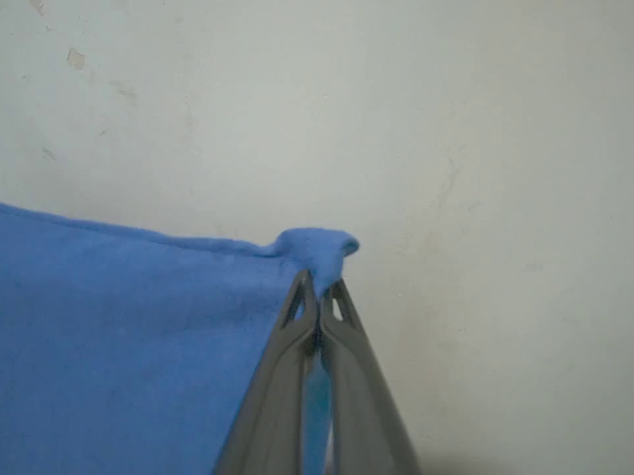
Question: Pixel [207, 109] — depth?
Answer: ~12.7 inches

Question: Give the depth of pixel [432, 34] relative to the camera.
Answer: ~10.7 inches

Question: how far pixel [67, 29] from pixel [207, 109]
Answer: ~5.9 inches

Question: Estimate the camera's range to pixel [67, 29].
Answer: ~11.8 inches

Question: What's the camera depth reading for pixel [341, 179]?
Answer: ~13.0 inches

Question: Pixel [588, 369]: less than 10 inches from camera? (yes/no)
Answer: No

